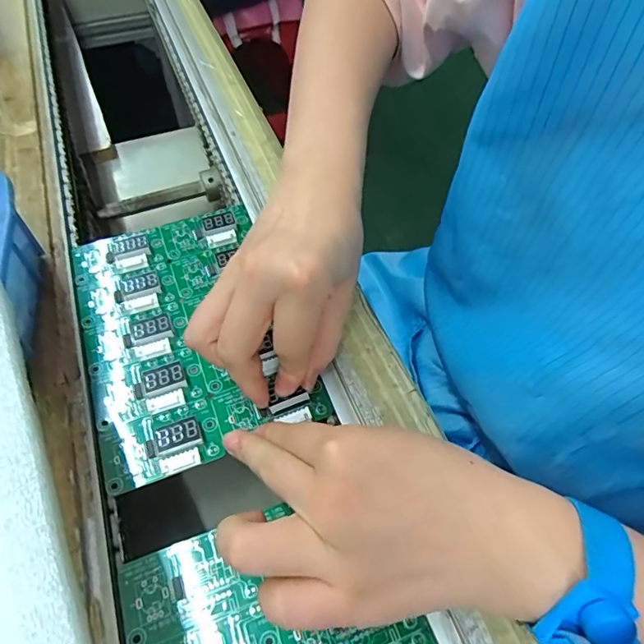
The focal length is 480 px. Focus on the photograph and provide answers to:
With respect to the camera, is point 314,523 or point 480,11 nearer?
point 314,523

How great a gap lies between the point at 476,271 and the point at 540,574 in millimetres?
179

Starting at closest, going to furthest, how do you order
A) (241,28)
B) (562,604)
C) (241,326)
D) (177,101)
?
(562,604) → (241,326) → (177,101) → (241,28)

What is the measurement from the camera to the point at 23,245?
0.982 ft

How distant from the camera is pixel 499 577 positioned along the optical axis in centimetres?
18.6

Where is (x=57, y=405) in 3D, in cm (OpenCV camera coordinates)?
(-14.5, 4.6, 26.6)

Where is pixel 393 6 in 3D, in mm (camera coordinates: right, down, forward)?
(46, -206, 316)

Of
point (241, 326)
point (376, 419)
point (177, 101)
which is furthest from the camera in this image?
point (177, 101)

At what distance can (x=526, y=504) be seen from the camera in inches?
7.79

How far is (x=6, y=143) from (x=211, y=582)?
0.376 meters

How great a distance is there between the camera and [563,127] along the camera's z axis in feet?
0.714

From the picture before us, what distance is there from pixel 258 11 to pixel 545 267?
3.894 feet

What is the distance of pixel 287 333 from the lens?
9.39 inches

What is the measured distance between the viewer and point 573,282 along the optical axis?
9.62 inches

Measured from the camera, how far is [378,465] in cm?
19.4

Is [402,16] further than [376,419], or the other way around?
[402,16]

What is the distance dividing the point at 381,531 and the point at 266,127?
334mm

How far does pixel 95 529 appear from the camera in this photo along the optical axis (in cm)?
23.6

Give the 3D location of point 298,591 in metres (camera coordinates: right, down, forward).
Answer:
(-0.009, 0.104, 0.188)

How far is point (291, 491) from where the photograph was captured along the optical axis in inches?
8.34

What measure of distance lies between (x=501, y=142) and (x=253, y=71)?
1.194 m

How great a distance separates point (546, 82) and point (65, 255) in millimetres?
306

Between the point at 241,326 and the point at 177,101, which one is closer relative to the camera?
the point at 241,326
